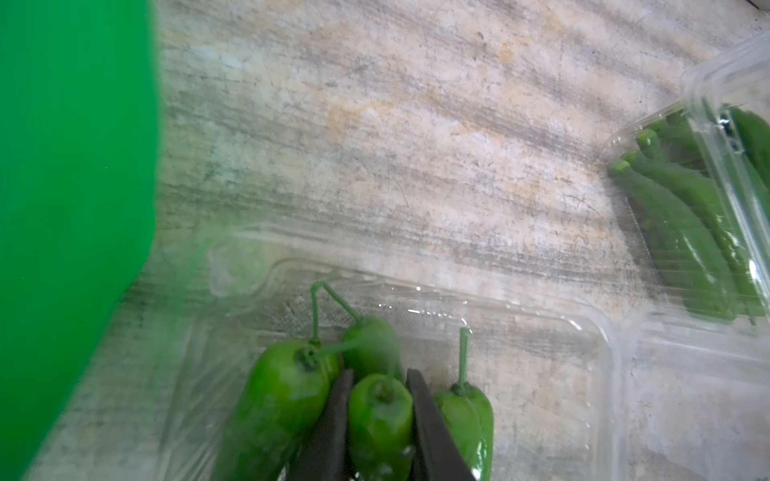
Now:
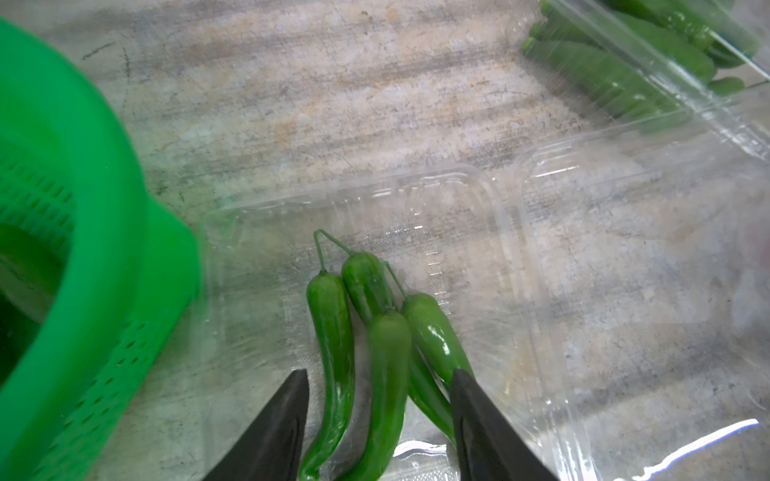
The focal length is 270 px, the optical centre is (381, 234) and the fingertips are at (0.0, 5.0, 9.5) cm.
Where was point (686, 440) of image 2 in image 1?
out of view
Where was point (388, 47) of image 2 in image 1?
[491, 89]
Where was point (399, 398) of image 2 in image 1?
out of view
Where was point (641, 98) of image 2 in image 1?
[711, 280]
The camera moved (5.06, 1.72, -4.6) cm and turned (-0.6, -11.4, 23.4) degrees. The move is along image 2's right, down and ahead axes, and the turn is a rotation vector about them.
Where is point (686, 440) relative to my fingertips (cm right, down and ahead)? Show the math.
In image 1: out of view, so can't triangulate
Estimated depth ~ 15.5 cm
Right of the camera ~ 17.6 cm
Down from the camera ~ 11.1 cm
From the fingertips = (right, down, depth) - fingertips = (17.6, 11.1, 15.5) - (0.0, 5.0, 9.5) = (17.6, 6.1, 6.0) cm
If I closed now, would that point be between the fingertips? no
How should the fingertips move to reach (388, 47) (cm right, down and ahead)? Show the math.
In image 1: (491, 89)
Lens distortion: small
With the camera's turn undone = (491, 89) rotated by (0.6, 11.4, -23.4) degrees = (482, 27)
Parallax in x = 482 - 388 = 94 px
Pixels from centre = 482 - 381 = 101 px
Depth = (focal length * move right - pixels from centre * move ahead) / parallax = (270 * 5.06 - 101 * (-4.6)) / 94 = (1366.2 - (-464.6)) / 94 = 1830.8 / 94 = 19.5 cm
Right of the camera ~ 0.5 cm
Down from the camera ~ -12.6 cm
From the fingertips = (right, down, depth) - fingertips = (0.5, -12.6, 19.5) - (0.0, 5.0, 9.5) = (0.5, -17.6, 10.0) cm
If I closed now, would that point be between the fingertips? no
